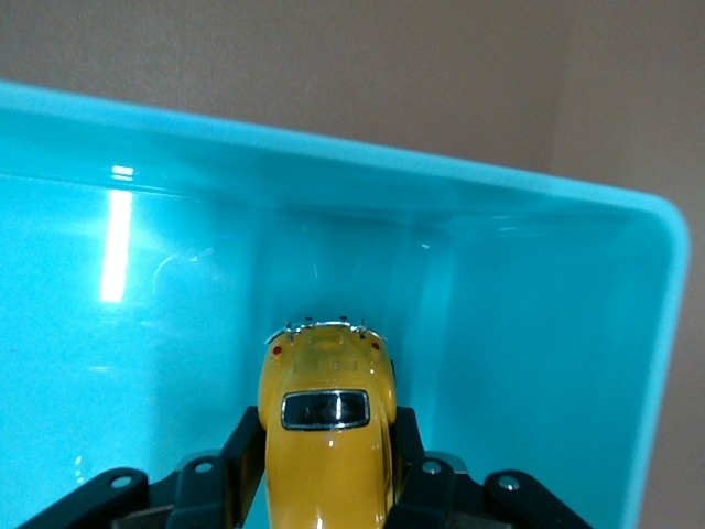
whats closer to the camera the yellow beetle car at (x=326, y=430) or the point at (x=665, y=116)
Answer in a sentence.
Looking at the yellow beetle car at (x=326, y=430) and the point at (x=665, y=116), what sits nearer the lens is the yellow beetle car at (x=326, y=430).
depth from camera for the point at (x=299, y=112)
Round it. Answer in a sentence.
Measured from the camera, the point at (x=299, y=112) is 7 inches away.
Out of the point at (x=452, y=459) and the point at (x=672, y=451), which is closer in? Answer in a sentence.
Out of the point at (x=452, y=459) and the point at (x=672, y=451), closest to the camera is the point at (x=452, y=459).
